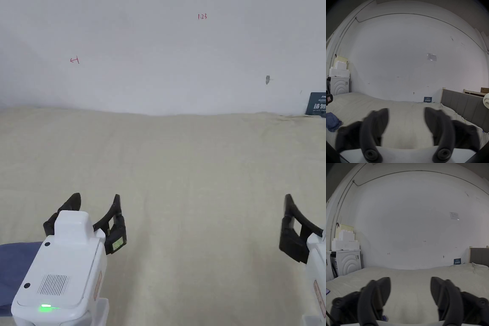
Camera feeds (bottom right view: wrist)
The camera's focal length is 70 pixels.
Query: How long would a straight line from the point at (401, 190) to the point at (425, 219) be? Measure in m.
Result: Just about 0.894m.
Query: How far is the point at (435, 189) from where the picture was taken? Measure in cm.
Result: Around 114.4cm.
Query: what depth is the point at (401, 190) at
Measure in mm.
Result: Looks like 1229mm.
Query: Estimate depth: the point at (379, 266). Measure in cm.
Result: Roughly 120.5cm from the viewpoint.
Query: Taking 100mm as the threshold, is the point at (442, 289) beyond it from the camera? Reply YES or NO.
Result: NO.
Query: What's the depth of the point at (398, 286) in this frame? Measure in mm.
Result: It's 544mm away.
